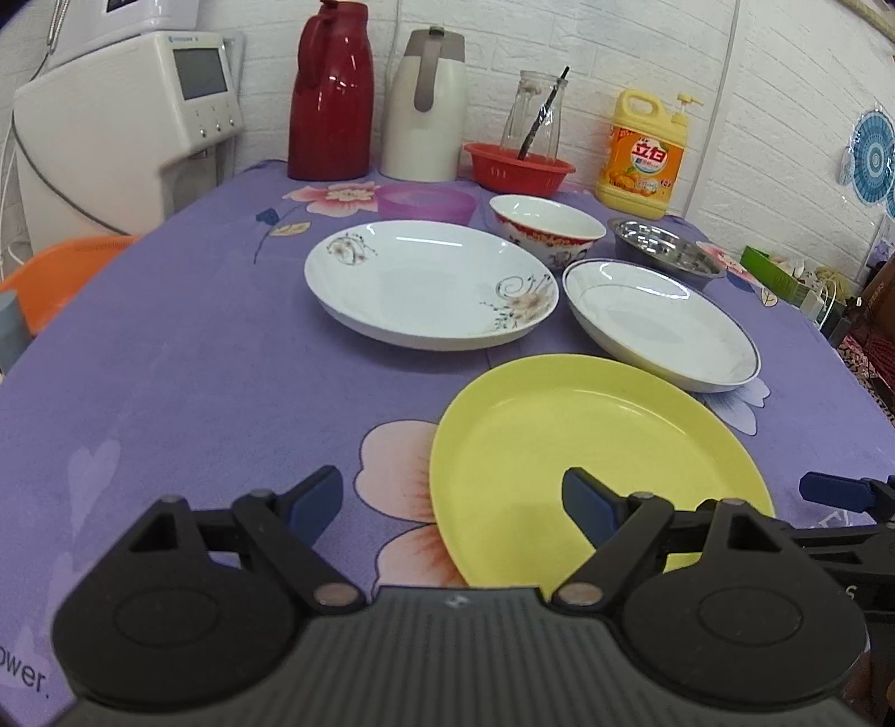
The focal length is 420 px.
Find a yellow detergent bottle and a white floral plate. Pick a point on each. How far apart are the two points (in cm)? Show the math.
Yellow detergent bottle: pixel (644, 154), depth ~ 61.8 cm
White floral plate: pixel (431, 283), depth ~ 32.0 cm
Offset in the image plane ~ 47.0 cm
Depth offset = 61.8 - 32.0 = 29.8 cm
Distance = sqrt(offset in the image plane**2 + depth offset**2) = sqrt(47.0**2 + 29.8**2) = 55.7 cm
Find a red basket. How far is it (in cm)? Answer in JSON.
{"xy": [518, 168], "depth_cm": 56.5}
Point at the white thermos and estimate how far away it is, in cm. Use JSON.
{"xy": [428, 104], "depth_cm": 50.2}
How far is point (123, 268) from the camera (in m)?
0.284
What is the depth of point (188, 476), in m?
0.157
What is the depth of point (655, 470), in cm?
20.6
